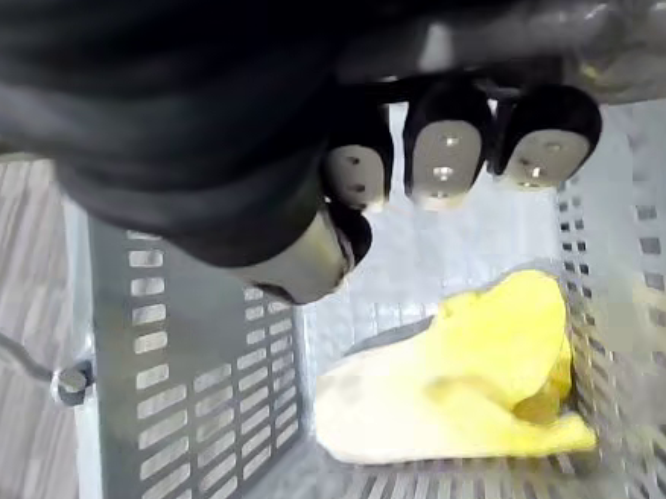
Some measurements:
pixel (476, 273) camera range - 382 millimeters
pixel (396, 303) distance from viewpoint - 402 millimeters
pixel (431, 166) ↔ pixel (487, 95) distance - 17 millimeters
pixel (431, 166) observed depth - 89 millimeters
